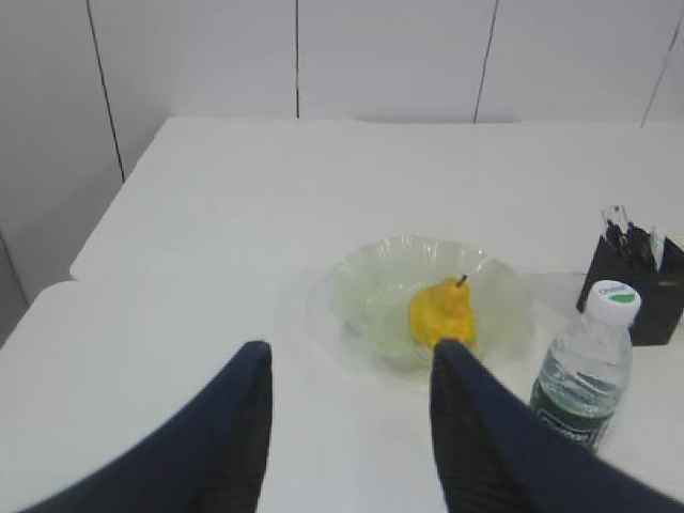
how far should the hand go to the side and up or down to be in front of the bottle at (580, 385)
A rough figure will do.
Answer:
right 0.17 m, down 0.17 m
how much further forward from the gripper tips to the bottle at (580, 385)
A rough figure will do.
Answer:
about 0.22 m
